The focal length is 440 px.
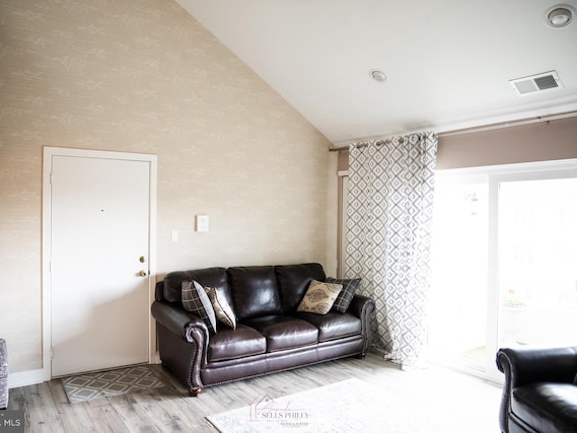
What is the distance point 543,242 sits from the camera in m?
3.81

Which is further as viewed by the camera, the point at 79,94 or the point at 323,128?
the point at 323,128

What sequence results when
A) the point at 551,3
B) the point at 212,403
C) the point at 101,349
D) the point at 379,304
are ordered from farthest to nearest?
the point at 379,304 > the point at 101,349 > the point at 212,403 > the point at 551,3

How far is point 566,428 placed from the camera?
2.30 metres

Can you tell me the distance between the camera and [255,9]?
3965 millimetres

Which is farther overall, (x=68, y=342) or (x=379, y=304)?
(x=379, y=304)

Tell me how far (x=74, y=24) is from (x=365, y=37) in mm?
2544

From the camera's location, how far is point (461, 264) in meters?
4.43

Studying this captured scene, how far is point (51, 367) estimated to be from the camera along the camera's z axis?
12.6 feet

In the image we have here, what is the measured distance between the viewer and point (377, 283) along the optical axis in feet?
16.1

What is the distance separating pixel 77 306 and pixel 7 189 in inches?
46.3

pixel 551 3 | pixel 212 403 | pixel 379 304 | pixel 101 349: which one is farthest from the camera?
pixel 379 304

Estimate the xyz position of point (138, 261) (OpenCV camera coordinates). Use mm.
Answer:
(-1454, 432, 4278)

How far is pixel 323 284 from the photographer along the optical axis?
4.77m

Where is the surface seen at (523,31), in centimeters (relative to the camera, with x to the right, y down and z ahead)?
(161, -126, 308)

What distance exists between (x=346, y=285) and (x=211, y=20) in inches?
120

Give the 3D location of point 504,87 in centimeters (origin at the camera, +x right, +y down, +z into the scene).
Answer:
(174, -104, 363)

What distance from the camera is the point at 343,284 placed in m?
4.76

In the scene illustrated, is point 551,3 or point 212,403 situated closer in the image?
point 551,3

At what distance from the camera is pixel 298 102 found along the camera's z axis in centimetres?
521

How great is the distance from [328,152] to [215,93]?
1.68 m

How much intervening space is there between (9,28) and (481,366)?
5076 mm

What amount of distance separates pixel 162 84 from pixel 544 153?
3488 mm
